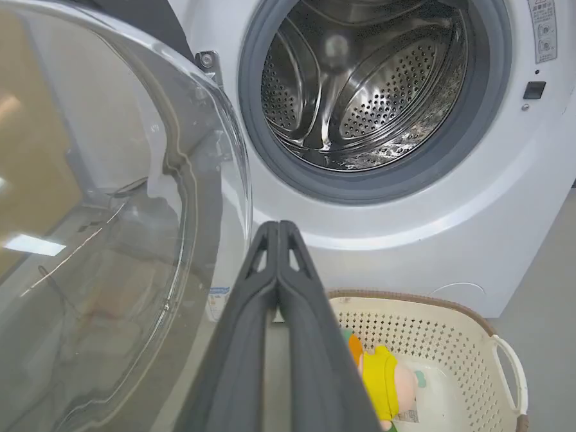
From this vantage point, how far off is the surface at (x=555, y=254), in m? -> 0.801 meters
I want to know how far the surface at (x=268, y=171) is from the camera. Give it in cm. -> 46.7 centimeters
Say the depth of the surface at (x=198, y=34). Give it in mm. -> 359 millimeters
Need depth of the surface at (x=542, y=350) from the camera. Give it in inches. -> 23.6 inches
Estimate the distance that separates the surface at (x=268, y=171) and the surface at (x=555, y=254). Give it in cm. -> 81.4 centimeters
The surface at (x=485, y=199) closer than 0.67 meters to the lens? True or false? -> true
